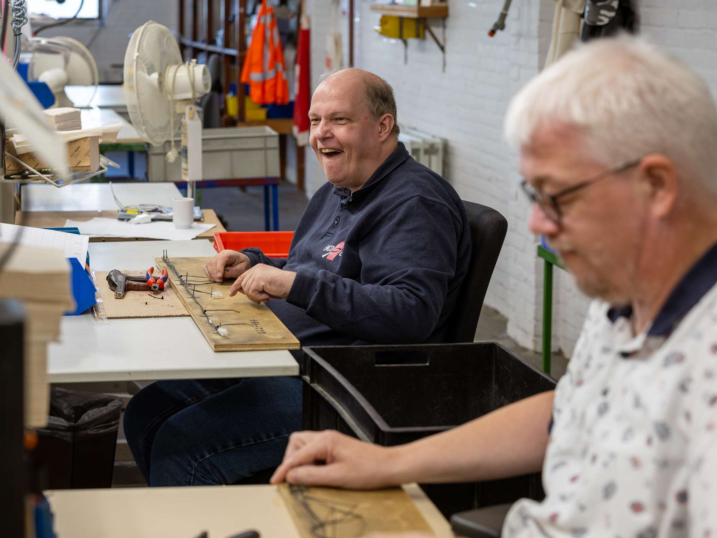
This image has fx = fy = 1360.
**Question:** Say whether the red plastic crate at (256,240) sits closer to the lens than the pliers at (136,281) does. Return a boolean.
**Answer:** false

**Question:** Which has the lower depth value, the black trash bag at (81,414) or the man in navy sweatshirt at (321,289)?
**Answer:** Closer: the man in navy sweatshirt

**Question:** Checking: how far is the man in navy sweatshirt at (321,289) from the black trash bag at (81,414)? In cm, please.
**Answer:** Roughly 101.7cm.

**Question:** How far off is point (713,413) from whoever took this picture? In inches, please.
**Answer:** I'd say 92.6in.

